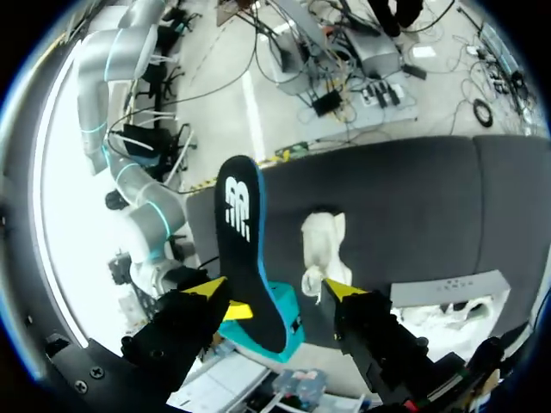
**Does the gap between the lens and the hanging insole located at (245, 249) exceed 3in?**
yes

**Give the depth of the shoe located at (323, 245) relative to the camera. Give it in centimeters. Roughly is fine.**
40cm

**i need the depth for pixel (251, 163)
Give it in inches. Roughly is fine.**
6in

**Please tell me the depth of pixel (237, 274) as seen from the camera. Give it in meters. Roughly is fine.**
0.19m

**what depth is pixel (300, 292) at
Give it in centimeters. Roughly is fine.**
58cm

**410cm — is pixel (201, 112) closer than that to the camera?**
yes

